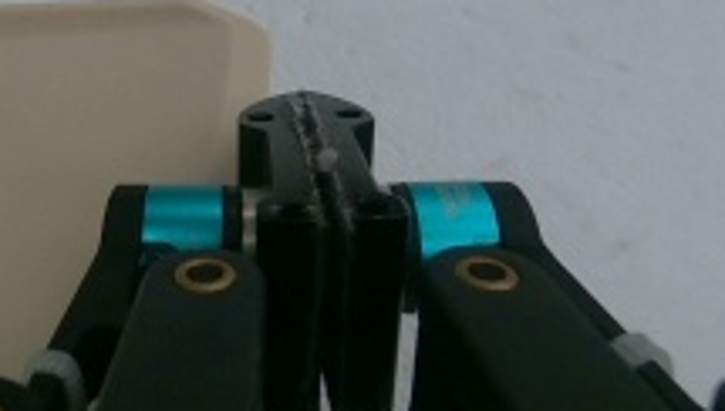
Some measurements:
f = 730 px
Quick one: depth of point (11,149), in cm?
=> About 11.7cm from the camera.
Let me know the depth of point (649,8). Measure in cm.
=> The depth is 18.4cm.
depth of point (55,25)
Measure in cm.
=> 14.4cm from the camera.
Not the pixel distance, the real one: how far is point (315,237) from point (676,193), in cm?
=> My estimate is 10.1cm.
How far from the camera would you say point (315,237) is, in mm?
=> It's roughly 80mm from the lens.
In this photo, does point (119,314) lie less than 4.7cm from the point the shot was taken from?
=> Nope.
